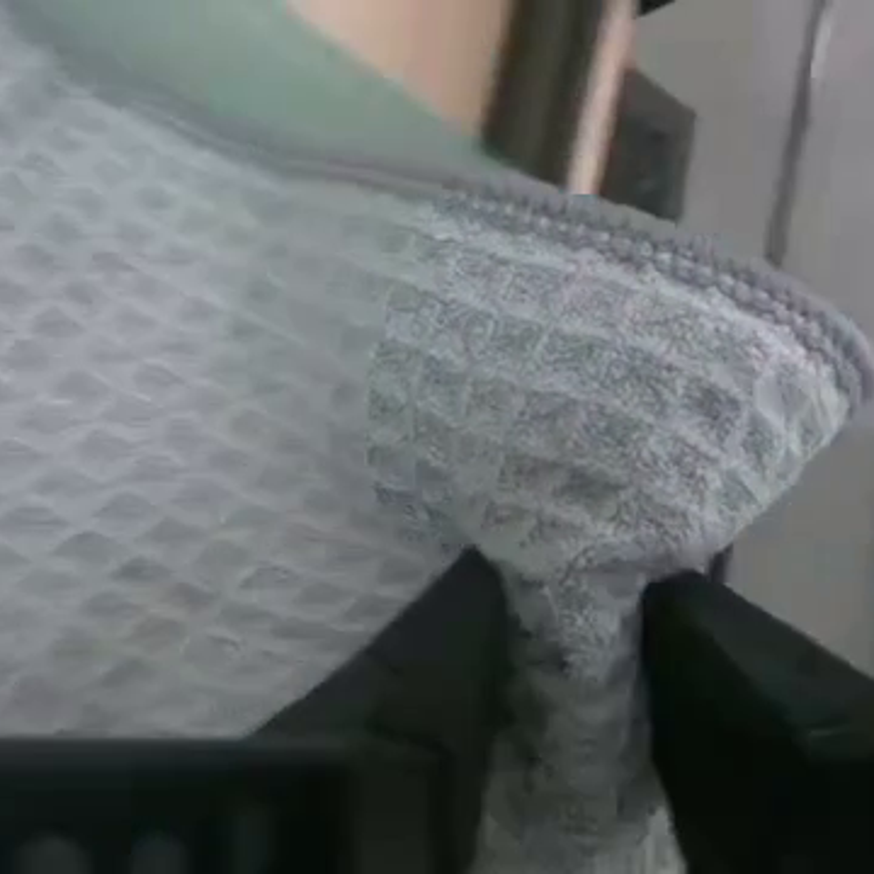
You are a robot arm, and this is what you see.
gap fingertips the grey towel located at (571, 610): 2.0 centimetres
